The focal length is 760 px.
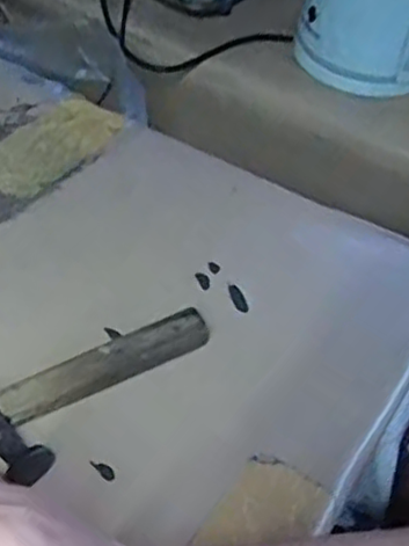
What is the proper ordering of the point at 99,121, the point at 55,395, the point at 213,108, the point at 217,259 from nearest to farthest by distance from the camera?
the point at 55,395, the point at 217,259, the point at 99,121, the point at 213,108

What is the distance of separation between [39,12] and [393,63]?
40.9cm

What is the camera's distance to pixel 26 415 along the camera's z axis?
475 millimetres

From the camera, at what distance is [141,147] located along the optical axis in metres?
0.690

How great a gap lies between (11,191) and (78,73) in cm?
26.1

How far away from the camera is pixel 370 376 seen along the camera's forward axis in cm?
60.6

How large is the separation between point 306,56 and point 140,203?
0.279m

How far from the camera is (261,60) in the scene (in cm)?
82.8

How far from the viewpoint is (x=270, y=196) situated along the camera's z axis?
0.656m

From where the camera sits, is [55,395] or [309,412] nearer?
[55,395]

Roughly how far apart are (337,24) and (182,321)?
39.7 cm

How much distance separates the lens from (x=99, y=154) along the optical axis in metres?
0.680

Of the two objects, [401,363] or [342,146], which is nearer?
[401,363]

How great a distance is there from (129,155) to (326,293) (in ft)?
0.696

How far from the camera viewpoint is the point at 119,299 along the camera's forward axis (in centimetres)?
56.9

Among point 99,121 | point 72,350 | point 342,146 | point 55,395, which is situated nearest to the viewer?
point 55,395

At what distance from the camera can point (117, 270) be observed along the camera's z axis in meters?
0.587

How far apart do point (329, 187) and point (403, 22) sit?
0.166 metres

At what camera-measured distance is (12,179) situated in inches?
25.28

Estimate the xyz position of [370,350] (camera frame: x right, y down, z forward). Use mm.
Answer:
(130, 63, 611)

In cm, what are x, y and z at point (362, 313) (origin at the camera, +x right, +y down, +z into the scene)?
(12.5, 3.4, 62.0)

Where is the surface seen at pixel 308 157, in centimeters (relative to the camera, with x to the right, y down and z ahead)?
(10.5, -11.7, 81.7)

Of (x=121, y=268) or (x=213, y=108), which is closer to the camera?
(x=121, y=268)
